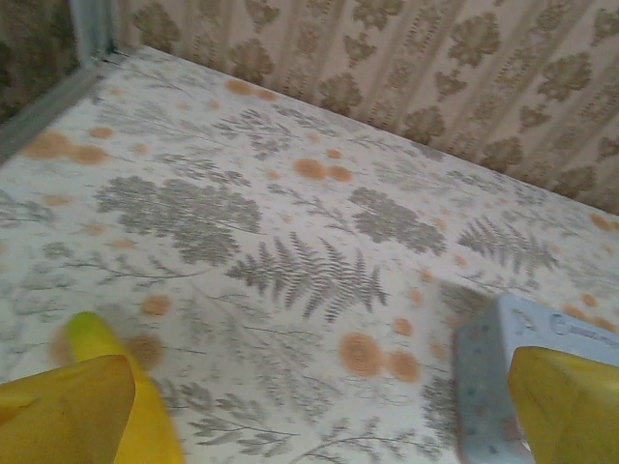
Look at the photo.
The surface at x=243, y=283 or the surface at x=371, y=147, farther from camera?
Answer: The surface at x=371, y=147
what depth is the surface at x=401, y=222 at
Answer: 461 mm
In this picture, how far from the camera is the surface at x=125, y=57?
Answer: 542 mm
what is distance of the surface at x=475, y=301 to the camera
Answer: 412 mm
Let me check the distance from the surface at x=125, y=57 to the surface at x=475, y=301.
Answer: 574 mm
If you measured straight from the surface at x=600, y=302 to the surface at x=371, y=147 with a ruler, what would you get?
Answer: 362 mm
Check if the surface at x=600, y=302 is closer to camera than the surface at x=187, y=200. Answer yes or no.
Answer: No
